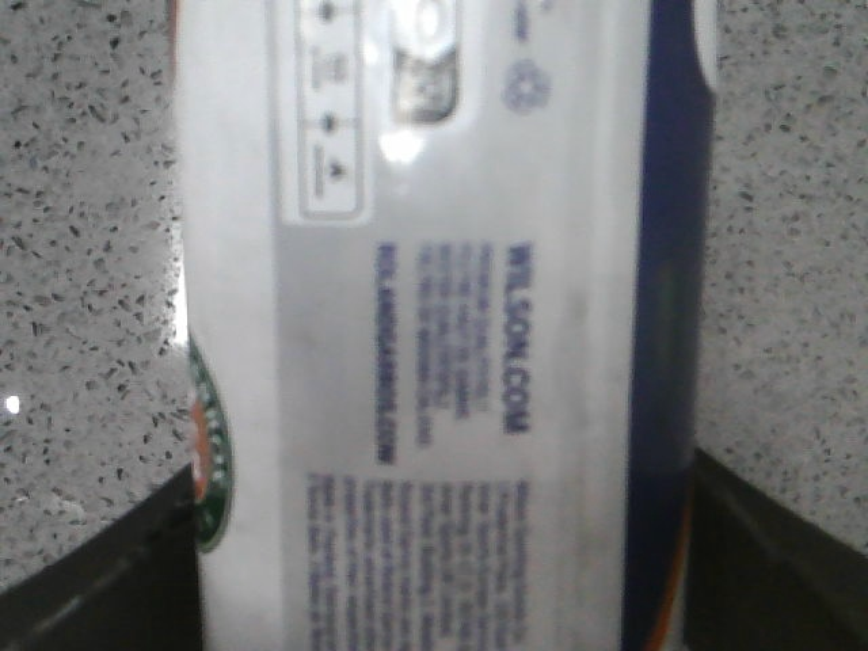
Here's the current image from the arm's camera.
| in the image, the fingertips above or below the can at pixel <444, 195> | below |
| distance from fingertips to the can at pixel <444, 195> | 67 mm |
